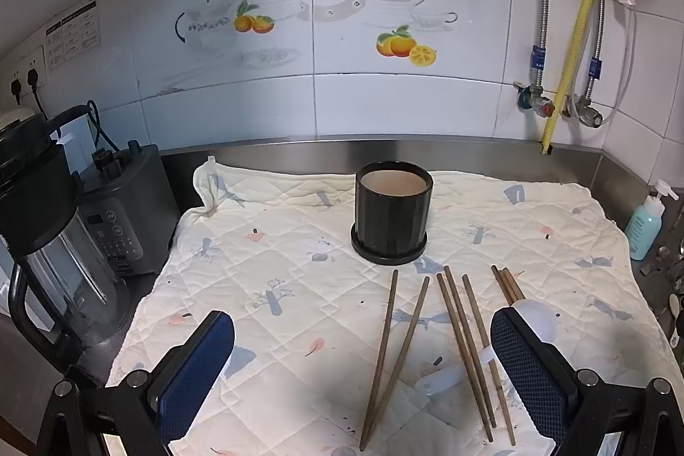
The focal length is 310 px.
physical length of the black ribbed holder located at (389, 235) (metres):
0.152
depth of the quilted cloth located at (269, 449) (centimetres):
22.4
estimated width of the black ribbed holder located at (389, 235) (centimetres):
9.6
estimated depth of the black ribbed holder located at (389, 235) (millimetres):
407
